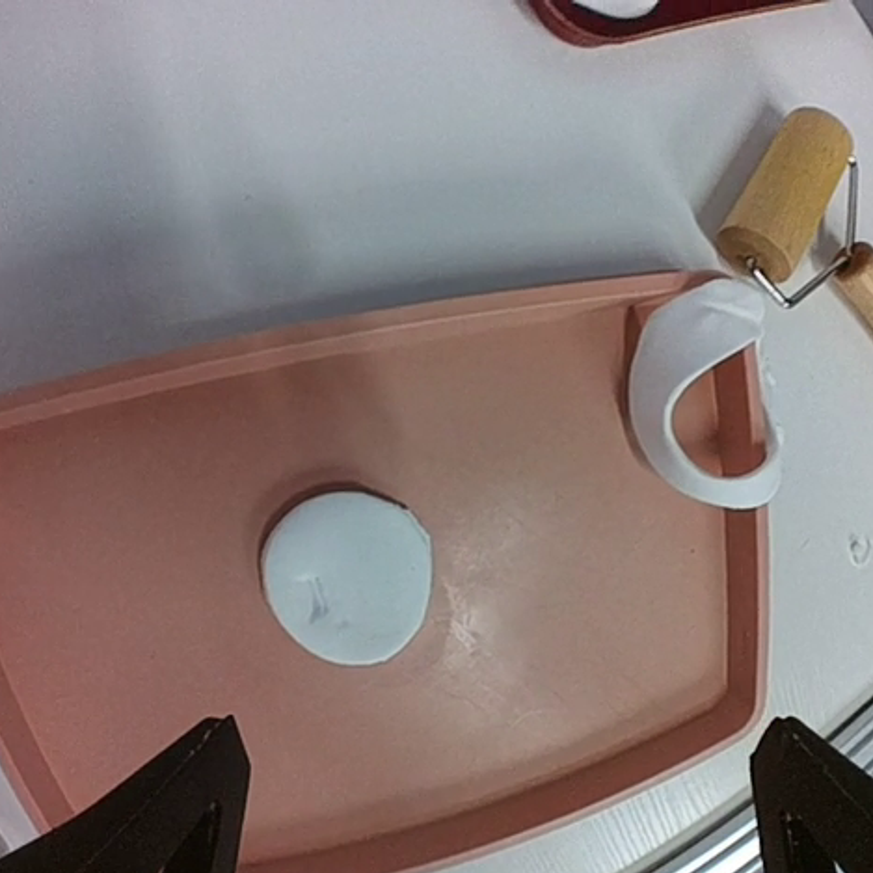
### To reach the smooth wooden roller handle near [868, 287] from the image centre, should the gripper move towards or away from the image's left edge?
away from

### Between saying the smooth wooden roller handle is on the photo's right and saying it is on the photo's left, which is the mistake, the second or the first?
the second

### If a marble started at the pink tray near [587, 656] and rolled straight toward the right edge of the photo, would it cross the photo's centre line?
no

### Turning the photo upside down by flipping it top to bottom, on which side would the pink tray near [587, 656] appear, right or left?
right

